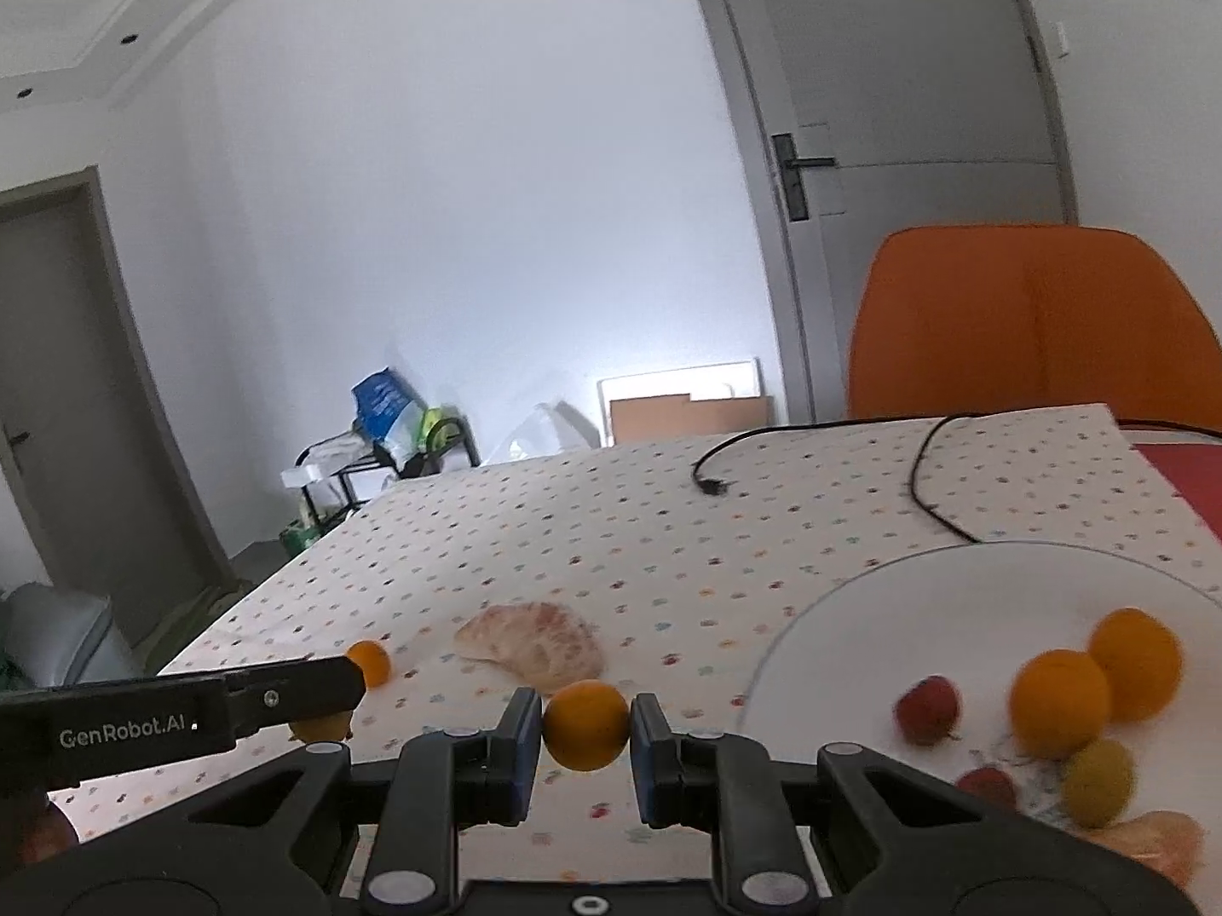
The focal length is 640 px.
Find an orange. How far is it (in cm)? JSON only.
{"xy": [588, 714], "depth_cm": 12.9}
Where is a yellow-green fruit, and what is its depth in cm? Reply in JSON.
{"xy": [1099, 776], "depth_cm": 13.9}
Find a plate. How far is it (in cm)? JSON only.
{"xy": [966, 614], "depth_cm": 22.9}
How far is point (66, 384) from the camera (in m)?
1.88
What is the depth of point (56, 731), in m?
0.10
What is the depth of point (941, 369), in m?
0.58
